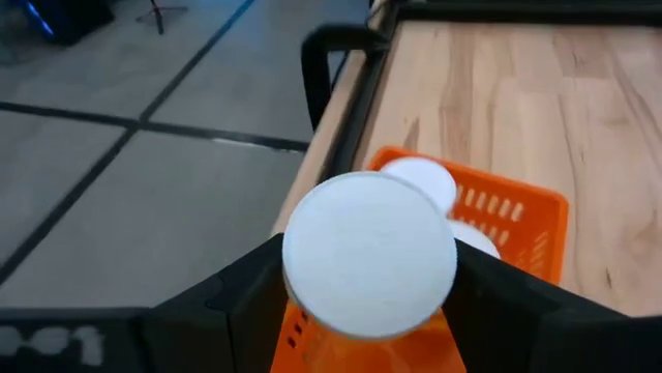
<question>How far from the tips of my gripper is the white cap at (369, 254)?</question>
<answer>My estimate: 27 mm.</answer>
